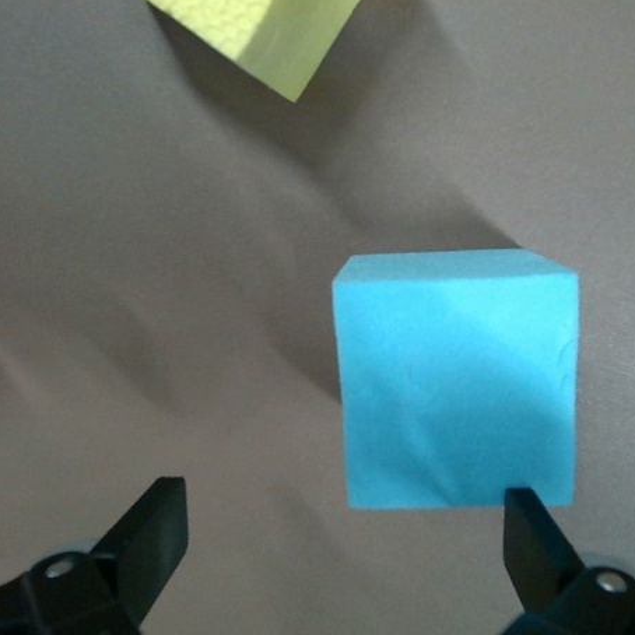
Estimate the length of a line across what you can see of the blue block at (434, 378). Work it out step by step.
Real size ≈ 5.3 cm
Edge pixels: (340, 381), (574, 376)
Size in pixels = √((574 − 340)² + (381 − 376)²) = 234 px
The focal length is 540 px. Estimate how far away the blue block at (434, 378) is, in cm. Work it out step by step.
Depth = focal length × real size / size in pixels = 540 × 5.3 / 234 = 12.2 cm
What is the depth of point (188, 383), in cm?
19.8
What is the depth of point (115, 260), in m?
0.19
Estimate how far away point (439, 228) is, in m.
0.18
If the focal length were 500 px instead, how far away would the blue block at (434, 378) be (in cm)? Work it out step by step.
Depth = focal length × real size / size in pixels = 500 × 5.3 / 234 = 11.3 cm
